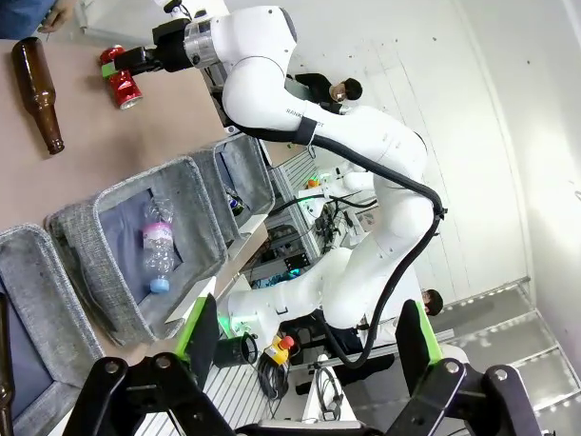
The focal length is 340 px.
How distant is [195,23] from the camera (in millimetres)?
508

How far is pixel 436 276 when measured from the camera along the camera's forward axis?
130.44 inches

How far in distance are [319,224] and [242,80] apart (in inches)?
74.26

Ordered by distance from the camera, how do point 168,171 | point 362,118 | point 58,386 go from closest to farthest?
point 58,386 → point 362,118 → point 168,171

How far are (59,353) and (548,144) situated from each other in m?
2.944

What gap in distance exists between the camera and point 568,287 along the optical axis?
218.6cm

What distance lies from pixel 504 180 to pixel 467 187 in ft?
1.285

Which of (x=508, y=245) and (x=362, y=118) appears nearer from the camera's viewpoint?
(x=362, y=118)

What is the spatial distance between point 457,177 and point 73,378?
3.231 metres

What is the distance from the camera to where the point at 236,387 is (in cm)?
90.3

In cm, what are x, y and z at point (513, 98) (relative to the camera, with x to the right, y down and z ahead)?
(188.4, -101.2, 236.1)

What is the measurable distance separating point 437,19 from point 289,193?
7.052 ft

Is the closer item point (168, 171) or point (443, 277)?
point (168, 171)

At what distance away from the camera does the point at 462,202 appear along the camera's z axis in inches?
118.16

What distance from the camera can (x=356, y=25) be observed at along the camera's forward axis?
2682mm

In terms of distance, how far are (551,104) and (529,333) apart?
2.094 metres

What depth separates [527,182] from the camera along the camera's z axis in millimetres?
2587

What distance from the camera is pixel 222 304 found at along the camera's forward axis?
964 millimetres

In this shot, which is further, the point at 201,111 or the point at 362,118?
the point at 201,111

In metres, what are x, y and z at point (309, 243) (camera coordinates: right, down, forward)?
(0.119, 0.157, 2.153)

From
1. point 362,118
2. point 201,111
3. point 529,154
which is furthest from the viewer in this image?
point 529,154

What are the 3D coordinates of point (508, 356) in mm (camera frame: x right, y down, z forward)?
(1983, 1243, 2516)

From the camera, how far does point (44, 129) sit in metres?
0.399
